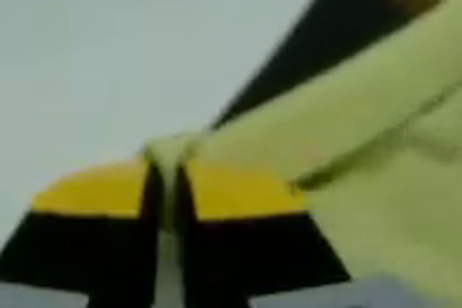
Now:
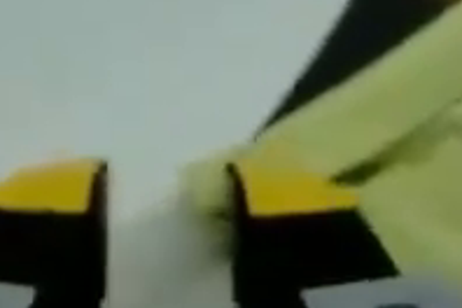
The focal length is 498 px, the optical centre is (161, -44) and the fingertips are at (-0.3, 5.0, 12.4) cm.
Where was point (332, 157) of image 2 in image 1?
[292, 161]
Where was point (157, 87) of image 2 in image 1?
[112, 63]
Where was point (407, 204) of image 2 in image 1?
[359, 211]
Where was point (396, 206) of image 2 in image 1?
[348, 212]
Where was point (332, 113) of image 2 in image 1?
[294, 113]
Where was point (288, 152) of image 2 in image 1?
[244, 153]
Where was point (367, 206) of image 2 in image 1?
[319, 211]
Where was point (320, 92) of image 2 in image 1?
[283, 89]
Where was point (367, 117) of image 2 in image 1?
[328, 122]
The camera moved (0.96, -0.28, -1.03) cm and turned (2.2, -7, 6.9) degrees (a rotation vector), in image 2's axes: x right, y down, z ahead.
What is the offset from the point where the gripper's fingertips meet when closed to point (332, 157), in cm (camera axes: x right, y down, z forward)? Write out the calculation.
In image 1: (292, 161)
Lens distortion: too large to triangulate
Depth ≈ 13.7 cm
Right of the camera ≈ 5.2 cm
Down from the camera ≈ 6.1 cm
Offset = (right, down, depth) − fingertips = (5.2, 6.1, 13.7) − (-0.3, 5.0, 12.4) = (5.5, 1.1, 1.3) cm
Between the fingers? no
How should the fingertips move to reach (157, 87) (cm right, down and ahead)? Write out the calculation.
In image 1: (112, 63)
Lens distortion: small
Corrected for the turn = (112, 63) rotated by (-2.2, 7, -6.9) degrees = (187, 84)
Shift in x = 187 − 157 = 30 px
Pixels from centre = 187 − 161 = 26 px
Depth = (focal length × move right − pixels from centre × move ahead) ÷ shift = (498 × 0.96 − 26 × (-1.03)) ÷ 30 = (478.08 − (-26.78)) ÷ 30 = 504.86 ÷ 30 = 16.8 cm
Right of the camera = (x − centre x) × depth ÷ focal length = (157 − 161) × 16.8 ÷ 498 = -0.1 cm
Down from the camera = (y − centre y) × depth ÷ focal length = (87 − (-44)) × 16.8 ÷ 498 = 4.4 cm
Offset = (right, down, depth) − fingertips = (-0.1, 4.4, 16.8) − (-0.3, 5.0, 12.4) = (0.2, -0.6, 4.4) cm
Between the fingers? no
